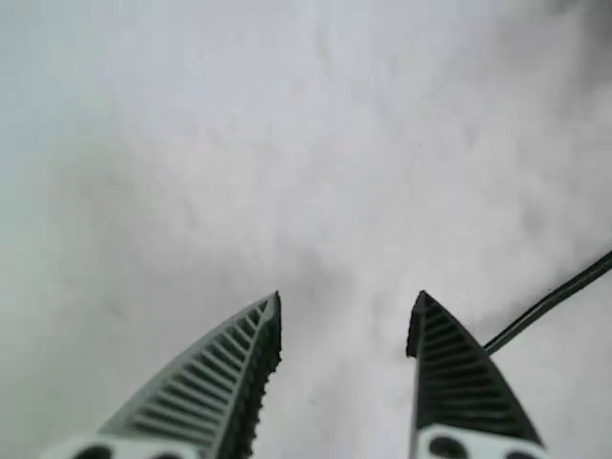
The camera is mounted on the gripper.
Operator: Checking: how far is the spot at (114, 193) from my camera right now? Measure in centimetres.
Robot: I'd estimate 17.0 centimetres.
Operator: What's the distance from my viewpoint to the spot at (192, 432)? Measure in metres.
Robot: Looks like 0.082 metres.
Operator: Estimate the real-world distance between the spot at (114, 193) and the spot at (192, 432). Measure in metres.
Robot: Estimated: 0.113 metres.
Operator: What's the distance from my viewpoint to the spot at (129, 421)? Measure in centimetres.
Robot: Maybe 8.4 centimetres.
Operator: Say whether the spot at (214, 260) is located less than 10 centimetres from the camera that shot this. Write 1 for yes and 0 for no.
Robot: 0
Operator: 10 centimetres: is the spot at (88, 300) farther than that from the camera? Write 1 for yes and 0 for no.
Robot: 1
